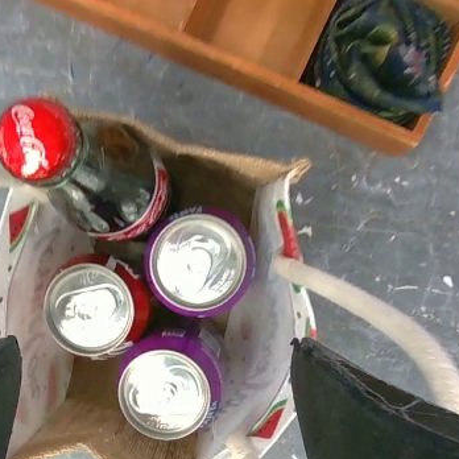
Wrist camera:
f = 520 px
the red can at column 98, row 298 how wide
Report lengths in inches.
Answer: Roughly 2.4 inches
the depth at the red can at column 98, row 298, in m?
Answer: Roughly 0.297 metres
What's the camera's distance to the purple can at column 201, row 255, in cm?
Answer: Roughly 28.8 centimetres
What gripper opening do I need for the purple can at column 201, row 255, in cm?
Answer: Roughly 6.1 centimetres
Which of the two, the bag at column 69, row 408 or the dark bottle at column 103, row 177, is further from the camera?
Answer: The bag
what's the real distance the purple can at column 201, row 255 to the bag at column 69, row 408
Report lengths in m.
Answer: Roughly 0.171 metres
